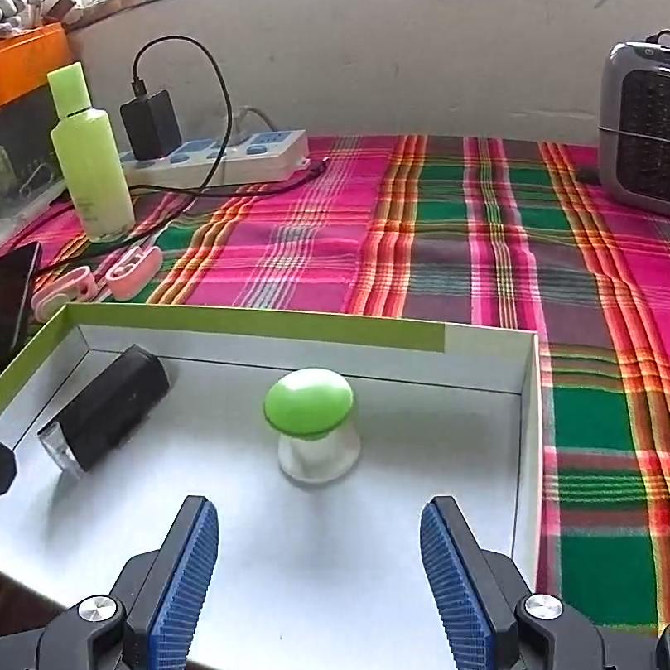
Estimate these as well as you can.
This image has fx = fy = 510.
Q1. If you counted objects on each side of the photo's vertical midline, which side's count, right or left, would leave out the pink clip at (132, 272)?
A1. right

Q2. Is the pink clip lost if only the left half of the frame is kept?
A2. no

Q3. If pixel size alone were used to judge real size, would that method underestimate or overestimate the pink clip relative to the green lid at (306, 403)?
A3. underestimate

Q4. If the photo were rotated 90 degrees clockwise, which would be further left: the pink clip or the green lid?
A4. the green lid

